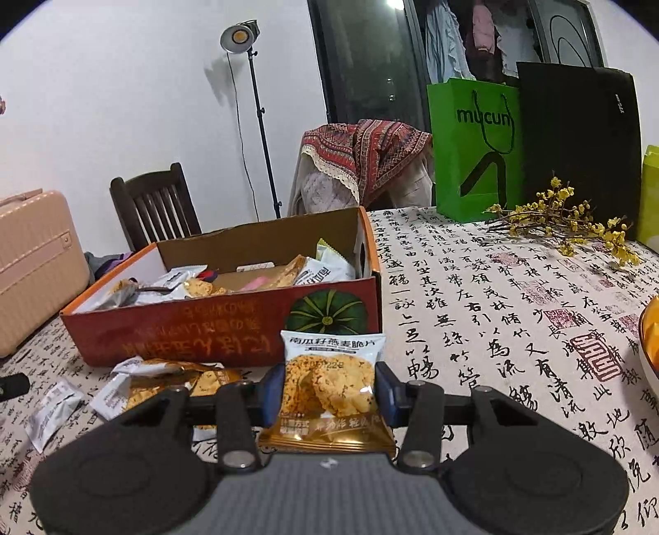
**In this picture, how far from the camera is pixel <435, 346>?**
23.4 cm.

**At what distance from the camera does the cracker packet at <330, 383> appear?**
It's about 12.7 cm away.

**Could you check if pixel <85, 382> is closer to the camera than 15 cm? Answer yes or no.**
No

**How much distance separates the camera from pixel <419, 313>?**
Somewhere near 28.0 cm.

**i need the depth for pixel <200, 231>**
118.2 cm or so.

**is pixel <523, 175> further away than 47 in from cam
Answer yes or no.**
No

